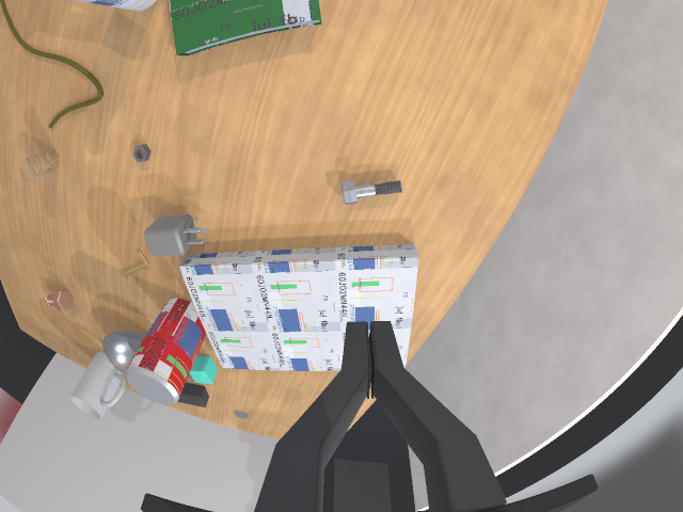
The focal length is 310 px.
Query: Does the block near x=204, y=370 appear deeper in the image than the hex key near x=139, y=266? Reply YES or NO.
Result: YES
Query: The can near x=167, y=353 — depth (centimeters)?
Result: Somewhere near 27.7 cm.
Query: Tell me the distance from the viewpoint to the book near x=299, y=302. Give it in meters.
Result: The camera is 0.319 m from the book near x=299, y=302.
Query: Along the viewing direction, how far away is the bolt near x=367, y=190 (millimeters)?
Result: Its depth is about 264 mm.
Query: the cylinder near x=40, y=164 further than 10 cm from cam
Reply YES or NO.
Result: YES
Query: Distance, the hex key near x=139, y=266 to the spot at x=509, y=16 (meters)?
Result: They're about 0.474 m apart.
